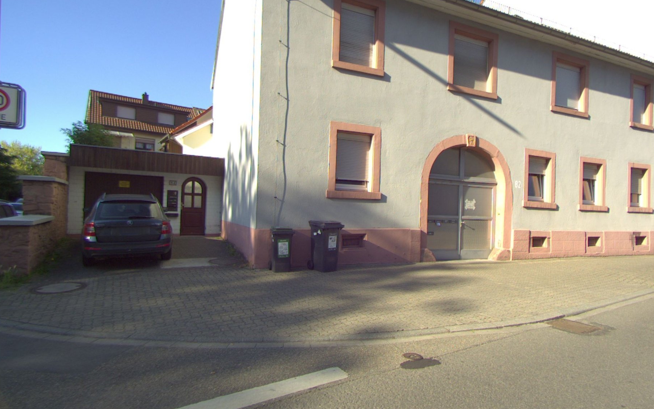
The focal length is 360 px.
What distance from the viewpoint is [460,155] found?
406 inches

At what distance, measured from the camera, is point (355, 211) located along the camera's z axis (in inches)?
344

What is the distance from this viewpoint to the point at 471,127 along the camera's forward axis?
10.1m

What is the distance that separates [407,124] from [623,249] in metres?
9.87

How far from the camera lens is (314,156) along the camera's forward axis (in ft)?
27.2

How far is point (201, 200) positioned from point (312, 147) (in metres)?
6.48

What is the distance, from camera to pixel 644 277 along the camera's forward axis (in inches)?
314

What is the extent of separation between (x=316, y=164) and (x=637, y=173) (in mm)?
13068

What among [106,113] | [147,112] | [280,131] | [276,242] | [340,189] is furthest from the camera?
[147,112]

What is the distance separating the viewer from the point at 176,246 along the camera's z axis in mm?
9393

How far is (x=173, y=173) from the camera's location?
12316mm

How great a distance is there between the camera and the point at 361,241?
8.79 meters

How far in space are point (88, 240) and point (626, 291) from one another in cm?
1044

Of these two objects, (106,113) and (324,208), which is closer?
(324,208)

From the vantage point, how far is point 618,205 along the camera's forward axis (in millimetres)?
12699

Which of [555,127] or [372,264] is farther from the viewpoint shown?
[555,127]

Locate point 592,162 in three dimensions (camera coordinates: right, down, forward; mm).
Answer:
(9209, -1384, 12169)

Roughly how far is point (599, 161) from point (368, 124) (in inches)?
362

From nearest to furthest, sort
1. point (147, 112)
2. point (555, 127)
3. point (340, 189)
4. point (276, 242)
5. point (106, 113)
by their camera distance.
point (276, 242) < point (340, 189) < point (555, 127) < point (106, 113) < point (147, 112)

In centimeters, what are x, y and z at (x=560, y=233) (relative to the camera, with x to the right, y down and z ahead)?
(760, 89, 1145)

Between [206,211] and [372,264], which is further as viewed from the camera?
[206,211]

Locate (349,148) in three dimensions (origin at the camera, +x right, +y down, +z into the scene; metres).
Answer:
(0.56, -1.35, 8.88)

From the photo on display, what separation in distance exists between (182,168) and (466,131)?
367 inches
